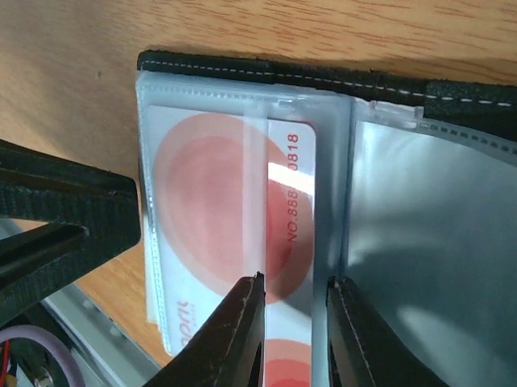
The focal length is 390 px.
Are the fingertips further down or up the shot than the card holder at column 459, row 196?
down
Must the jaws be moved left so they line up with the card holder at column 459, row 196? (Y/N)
N
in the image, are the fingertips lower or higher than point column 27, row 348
higher
